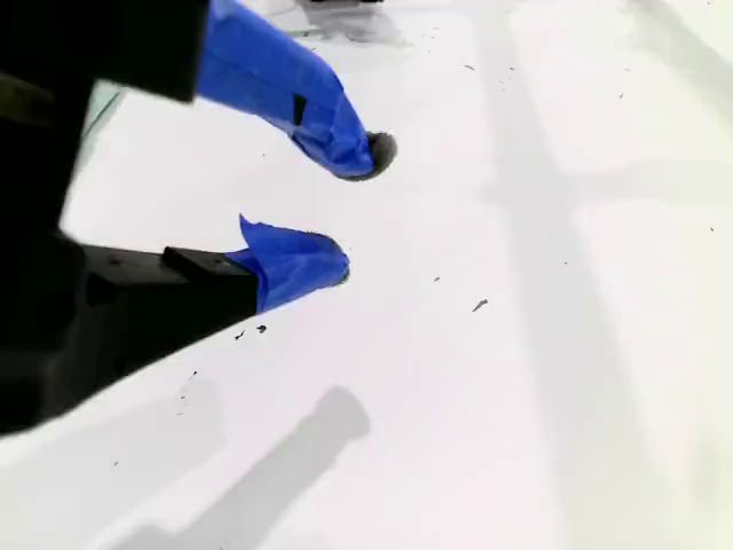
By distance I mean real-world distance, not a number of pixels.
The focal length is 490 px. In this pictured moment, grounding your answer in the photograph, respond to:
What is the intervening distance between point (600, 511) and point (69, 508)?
12.2cm

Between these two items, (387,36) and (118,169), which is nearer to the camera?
(118,169)

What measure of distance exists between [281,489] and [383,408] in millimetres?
33

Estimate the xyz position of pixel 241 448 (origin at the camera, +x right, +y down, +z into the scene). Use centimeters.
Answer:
(-3.9, 5.2, 12.8)

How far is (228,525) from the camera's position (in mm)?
114

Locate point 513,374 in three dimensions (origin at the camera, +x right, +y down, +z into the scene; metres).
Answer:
(0.036, 0.035, 0.145)

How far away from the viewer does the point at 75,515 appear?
0.12 metres

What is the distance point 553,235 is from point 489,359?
0.241 ft

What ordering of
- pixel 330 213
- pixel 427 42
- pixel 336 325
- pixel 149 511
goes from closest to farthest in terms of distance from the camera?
pixel 149 511 → pixel 336 325 → pixel 330 213 → pixel 427 42

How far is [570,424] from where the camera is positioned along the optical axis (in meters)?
0.13

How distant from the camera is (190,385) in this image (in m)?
0.14

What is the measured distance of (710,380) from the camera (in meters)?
0.15

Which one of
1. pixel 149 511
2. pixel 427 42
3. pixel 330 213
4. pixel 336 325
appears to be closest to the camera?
pixel 149 511

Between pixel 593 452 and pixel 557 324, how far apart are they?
0.04 meters

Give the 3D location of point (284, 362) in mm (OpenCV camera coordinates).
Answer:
(-32, 32, 147)

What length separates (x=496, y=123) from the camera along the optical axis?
0.905ft

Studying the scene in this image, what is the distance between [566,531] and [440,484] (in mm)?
29

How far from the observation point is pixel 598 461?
12.7cm

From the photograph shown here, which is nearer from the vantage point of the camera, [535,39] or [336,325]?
[336,325]

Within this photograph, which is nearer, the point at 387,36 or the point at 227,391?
the point at 227,391

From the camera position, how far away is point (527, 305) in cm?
16.6

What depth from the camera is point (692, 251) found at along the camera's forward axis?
191 millimetres

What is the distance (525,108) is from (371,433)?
238 mm
